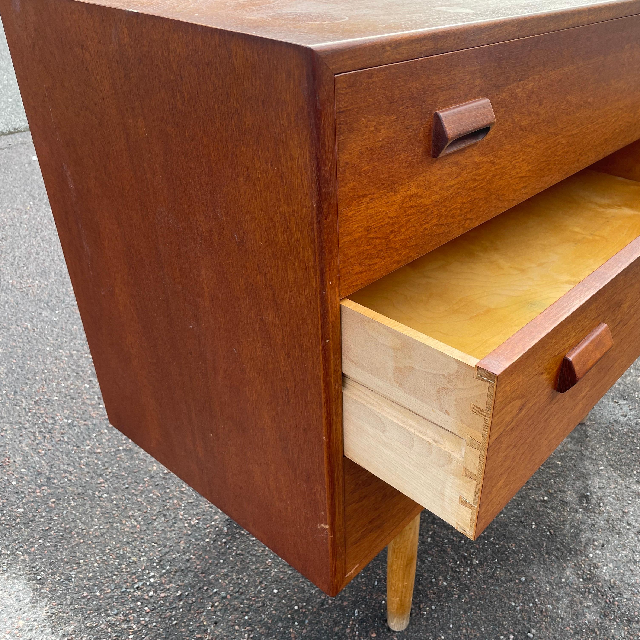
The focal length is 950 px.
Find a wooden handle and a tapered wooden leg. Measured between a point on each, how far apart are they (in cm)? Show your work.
Wooden handle: at (584, 357), depth ≈ 103.0 cm
Tapered wooden leg: at (401, 576), depth ≈ 135.5 cm
Gap in the image plane ≈ 38.2 cm
Depth gap = 135.5 − 103.0 = 32.5 cm
Straight-line distance = √(gap in the image plane² + depth gap²) = √(38.2² + 32.5²) = 50.2 cm
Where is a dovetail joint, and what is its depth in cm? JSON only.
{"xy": [479, 445], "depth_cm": 93.7}
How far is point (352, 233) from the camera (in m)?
0.96
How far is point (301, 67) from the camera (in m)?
0.86
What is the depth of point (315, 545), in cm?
115.4
